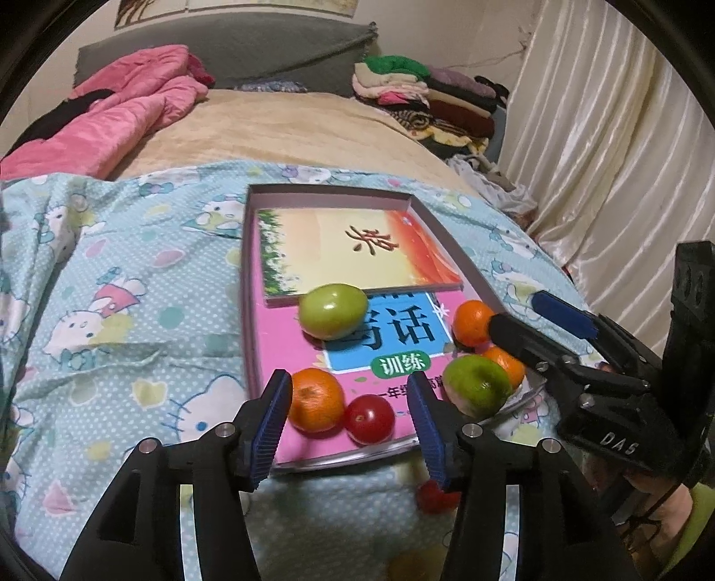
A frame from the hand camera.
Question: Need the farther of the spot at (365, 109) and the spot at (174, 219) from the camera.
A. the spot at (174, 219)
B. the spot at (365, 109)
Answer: B.

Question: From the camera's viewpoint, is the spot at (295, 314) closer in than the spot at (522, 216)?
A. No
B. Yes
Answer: B.

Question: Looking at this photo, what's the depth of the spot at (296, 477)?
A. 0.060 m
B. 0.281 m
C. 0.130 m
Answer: C.

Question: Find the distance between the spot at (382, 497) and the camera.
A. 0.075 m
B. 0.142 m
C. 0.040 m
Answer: B.

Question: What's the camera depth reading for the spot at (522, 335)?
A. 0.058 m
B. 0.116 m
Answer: B.

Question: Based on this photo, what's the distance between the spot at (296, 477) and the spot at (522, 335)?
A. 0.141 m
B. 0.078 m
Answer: A.

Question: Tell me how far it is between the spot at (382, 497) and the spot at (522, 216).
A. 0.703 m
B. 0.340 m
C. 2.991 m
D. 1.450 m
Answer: D.

